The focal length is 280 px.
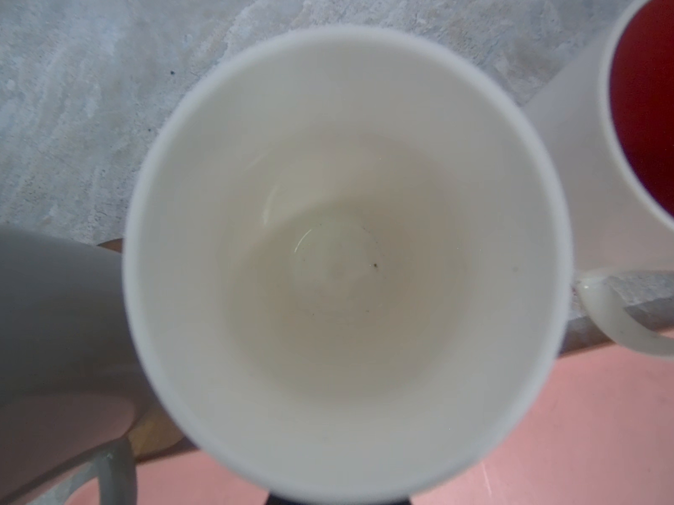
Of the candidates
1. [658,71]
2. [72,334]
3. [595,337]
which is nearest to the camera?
[72,334]

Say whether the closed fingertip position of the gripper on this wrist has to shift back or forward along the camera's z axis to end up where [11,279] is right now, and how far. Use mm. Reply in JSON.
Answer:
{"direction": "back", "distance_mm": 33}

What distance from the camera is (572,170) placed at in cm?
9.5

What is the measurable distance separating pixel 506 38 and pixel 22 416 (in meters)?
0.271

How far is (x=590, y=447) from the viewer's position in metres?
0.151

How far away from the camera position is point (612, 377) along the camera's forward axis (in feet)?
0.511

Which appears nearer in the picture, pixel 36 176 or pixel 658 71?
pixel 658 71

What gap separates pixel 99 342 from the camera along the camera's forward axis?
0.078 meters

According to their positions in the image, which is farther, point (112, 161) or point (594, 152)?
point (112, 161)

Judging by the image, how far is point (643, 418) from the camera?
0.503 ft

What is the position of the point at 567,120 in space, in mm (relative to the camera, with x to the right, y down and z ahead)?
(74, -40, 95)

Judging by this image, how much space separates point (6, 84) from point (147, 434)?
0.225 m

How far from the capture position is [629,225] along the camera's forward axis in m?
0.089

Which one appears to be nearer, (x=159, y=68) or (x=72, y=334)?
(x=72, y=334)

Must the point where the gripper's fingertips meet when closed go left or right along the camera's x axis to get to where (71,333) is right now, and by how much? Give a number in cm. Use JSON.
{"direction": "left", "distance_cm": 6.4}

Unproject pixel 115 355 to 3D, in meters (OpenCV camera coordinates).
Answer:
(-0.067, 0.029, 0.083)

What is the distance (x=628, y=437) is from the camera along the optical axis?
152 millimetres

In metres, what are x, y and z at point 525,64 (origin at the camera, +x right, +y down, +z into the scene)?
(0.119, -0.111, 0.186)

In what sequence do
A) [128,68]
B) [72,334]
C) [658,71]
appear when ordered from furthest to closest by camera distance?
1. [128,68]
2. [658,71]
3. [72,334]

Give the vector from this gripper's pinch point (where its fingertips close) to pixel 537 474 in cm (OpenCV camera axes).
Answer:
(10.8, 5.5, 5.6)

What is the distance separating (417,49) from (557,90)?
0.081 meters

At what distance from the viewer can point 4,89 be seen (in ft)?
0.587

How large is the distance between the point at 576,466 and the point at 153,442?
0.220 meters

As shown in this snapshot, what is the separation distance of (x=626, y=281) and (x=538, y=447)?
0.101 m

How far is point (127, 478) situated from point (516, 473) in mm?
182

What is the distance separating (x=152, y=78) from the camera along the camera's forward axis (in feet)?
0.594

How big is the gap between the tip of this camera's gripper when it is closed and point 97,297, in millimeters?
79
